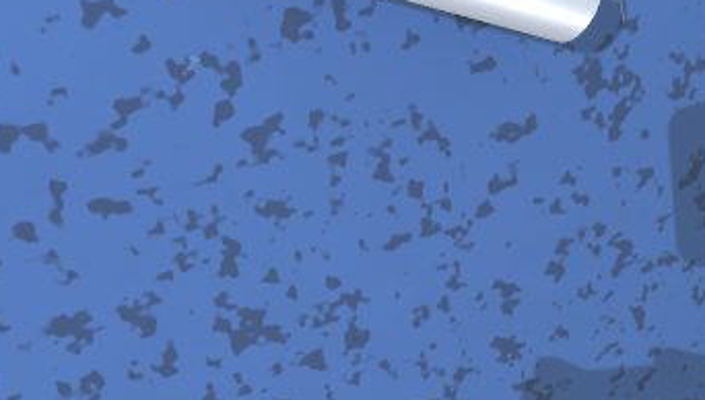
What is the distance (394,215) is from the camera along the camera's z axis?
20.1 centimetres

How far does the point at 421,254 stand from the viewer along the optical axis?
0.682 ft

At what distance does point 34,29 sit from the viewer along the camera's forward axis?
0.161 m

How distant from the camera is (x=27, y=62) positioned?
16.2cm

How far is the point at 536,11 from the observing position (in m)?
0.178
